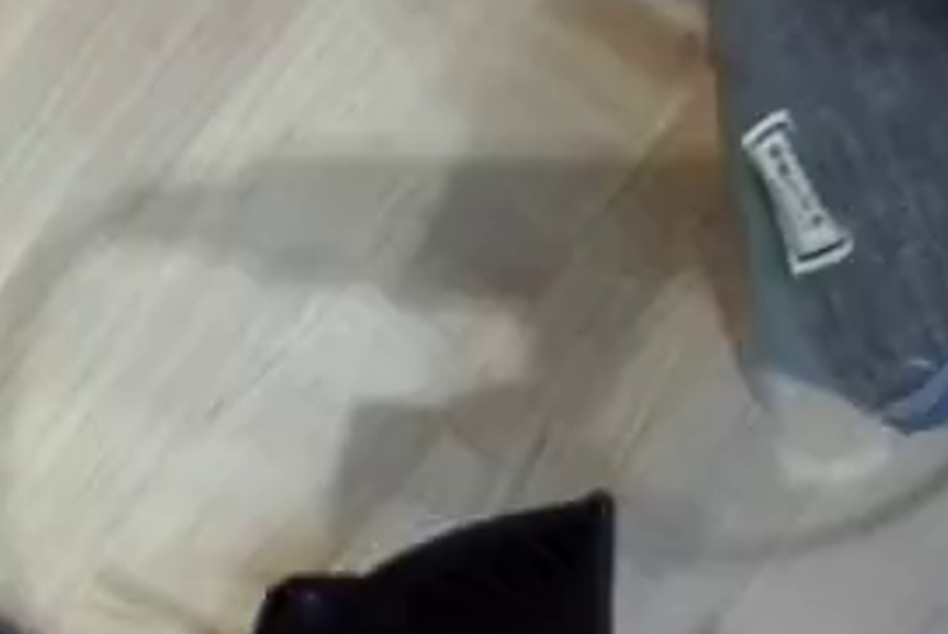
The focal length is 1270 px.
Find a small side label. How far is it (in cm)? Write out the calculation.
Location: (820, 243)
Endpoints: (755, 123), (826, 264)
Size in pixels = √((826 - 755)² + (264 - 123)²) = 158 px
True size ≈ 3.9 cm
Distance from the camera = focal length · true size / size in pixels = 1270 · 3.9 / 158 = 31.3 cm
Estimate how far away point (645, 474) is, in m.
0.34
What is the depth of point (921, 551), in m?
0.35
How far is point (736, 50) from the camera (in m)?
0.32
